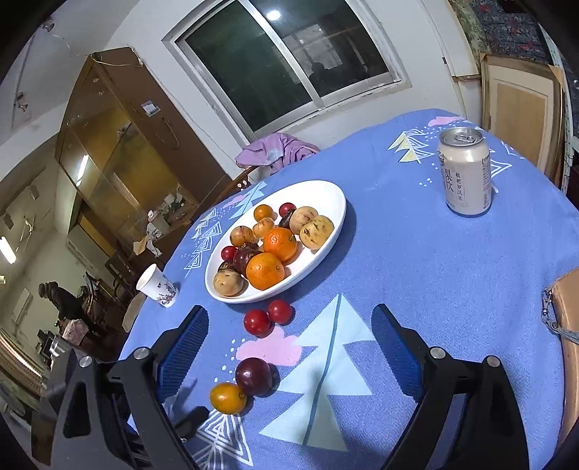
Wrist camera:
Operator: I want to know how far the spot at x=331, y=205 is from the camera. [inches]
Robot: It's 13.1 in away.
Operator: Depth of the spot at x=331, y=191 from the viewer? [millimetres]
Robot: I'd say 337 mm.
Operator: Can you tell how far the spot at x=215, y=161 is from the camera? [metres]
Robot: Maybe 1.461 m.
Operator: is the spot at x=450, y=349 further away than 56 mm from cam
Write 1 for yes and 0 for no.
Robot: 1
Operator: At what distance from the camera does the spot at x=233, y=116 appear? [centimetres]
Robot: I'd estimate 134.3 cm.
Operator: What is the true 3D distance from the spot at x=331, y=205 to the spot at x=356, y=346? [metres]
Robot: roughly 0.214 m
